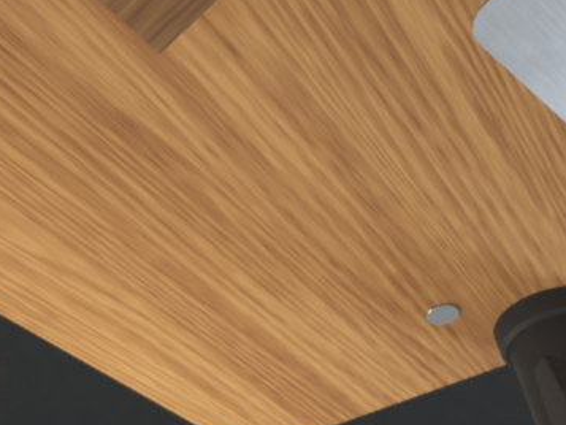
Question: Okay, the point at 316,62 versus the point at 57,273: which one's closer to the camera?
Answer: Of the point at 316,62 and the point at 57,273, the lower depth value goes to the point at 316,62.

Question: How much deeper does the coin seen at 443,314 sit in the image than the point at 314,38? [cm] Round it.
Answer: From the camera, the coin seen at 443,314 is more distant than the point at 314,38 by 15 centimeters.

Question: What's the depth of the point at 376,167 in this frame? [cm] Round it.
Answer: From where the picture was taken, the point at 376,167 is about 34 centimeters away.

